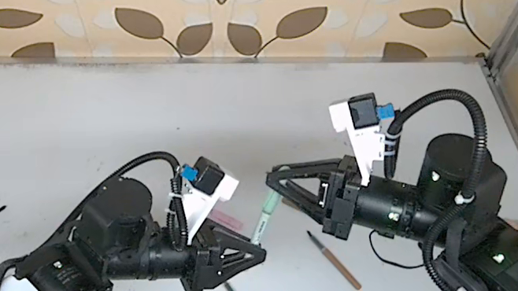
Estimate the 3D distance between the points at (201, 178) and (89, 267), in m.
0.15
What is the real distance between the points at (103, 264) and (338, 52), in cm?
83.0
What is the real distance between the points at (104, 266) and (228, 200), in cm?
15.3
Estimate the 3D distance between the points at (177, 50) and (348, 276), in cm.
58.3
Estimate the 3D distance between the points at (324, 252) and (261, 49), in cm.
47.8
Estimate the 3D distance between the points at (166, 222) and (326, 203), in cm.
17.5
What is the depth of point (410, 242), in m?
0.59
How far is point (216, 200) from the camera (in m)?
0.64
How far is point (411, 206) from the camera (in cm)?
59.0
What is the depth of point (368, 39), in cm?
121.9
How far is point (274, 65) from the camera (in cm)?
122.2
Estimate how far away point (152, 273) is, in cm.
63.3
